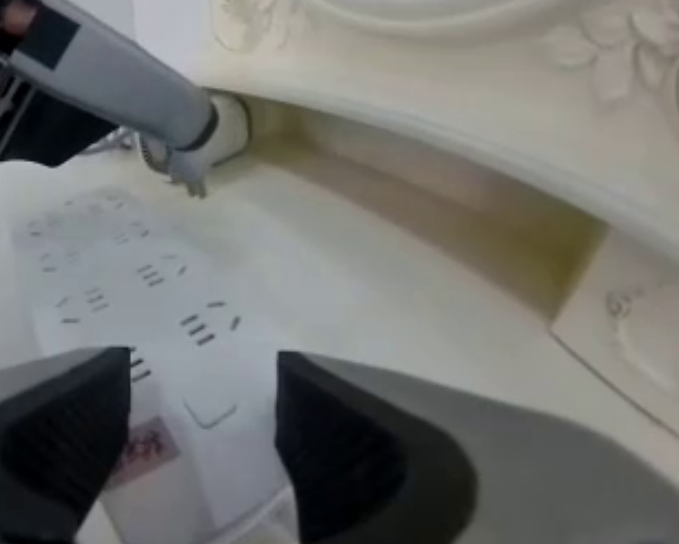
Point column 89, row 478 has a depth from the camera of 77 mm.
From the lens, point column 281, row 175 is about 323 mm away.
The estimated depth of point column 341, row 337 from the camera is 188 mm.
